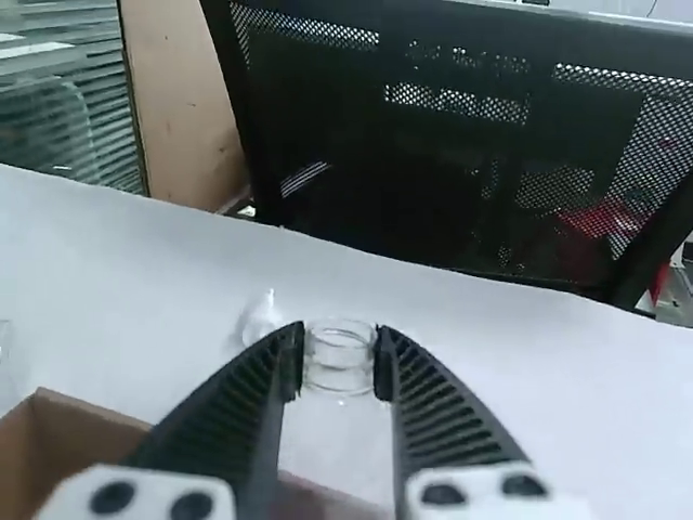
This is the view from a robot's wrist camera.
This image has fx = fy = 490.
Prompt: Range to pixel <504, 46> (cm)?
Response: The depth is 35.8 centimetres.

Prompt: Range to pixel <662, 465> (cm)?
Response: The depth is 25.8 centimetres.

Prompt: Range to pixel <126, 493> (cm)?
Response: The depth is 7.2 centimetres.

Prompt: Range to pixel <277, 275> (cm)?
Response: The depth is 35.2 centimetres.

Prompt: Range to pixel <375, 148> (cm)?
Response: The depth is 47.5 centimetres.

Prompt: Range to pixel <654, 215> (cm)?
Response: The depth is 41.9 centimetres.

